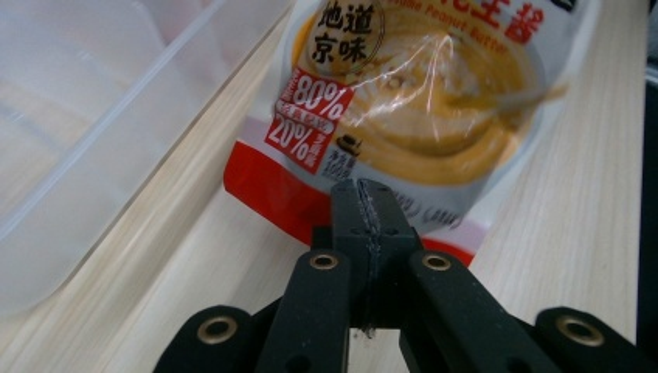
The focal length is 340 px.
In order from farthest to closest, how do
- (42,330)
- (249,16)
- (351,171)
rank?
(249,16) → (42,330) → (351,171)

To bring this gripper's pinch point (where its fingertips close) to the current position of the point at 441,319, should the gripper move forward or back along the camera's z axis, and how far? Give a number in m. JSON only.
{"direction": "back", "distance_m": 0.061}

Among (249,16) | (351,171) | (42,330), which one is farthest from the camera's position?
(249,16)

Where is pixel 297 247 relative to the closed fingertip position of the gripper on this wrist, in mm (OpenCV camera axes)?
(-24, 19, 34)

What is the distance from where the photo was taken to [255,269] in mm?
143

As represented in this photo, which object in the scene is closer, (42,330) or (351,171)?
(351,171)

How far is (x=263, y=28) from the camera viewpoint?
18.3cm

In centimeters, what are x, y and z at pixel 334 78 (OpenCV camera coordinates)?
(0.2, -3.7, 11.4)

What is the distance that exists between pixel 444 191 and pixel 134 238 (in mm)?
128

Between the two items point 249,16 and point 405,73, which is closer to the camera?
point 405,73

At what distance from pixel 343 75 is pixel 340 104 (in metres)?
0.010

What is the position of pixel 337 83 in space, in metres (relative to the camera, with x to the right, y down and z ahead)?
(0.003, -0.035, 0.114)

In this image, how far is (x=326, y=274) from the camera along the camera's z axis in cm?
6.3

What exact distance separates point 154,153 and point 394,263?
0.120 meters

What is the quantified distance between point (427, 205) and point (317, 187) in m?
0.034

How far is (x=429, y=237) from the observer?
101 mm

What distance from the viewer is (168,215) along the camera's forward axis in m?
0.150

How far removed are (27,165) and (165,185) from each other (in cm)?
6.4

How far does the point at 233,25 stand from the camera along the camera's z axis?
15.2cm

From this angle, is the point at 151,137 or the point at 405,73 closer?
the point at 405,73

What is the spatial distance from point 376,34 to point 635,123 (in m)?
0.168

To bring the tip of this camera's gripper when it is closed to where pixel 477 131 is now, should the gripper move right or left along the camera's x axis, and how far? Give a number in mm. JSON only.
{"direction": "right", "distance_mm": 42}

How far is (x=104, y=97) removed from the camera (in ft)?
0.566

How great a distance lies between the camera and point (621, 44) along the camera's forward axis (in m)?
0.208

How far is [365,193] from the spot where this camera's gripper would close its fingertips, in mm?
22

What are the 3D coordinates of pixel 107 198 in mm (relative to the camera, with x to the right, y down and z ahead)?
(-85, 4, 128)

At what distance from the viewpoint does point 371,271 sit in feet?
0.236
